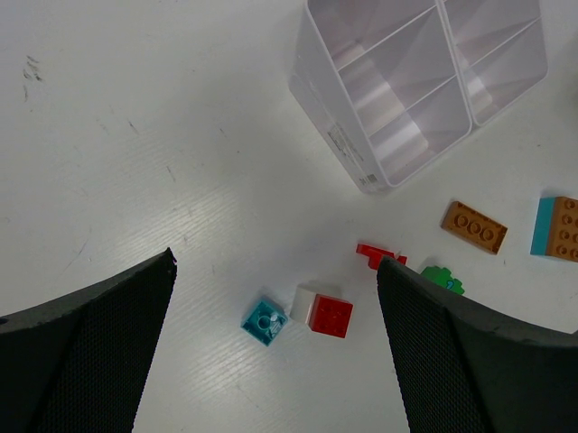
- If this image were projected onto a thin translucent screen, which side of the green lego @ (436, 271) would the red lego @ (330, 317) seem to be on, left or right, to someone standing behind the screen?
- Right.
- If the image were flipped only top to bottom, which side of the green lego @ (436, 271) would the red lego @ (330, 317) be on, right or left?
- Left.
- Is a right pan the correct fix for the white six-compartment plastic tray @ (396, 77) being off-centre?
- Yes.
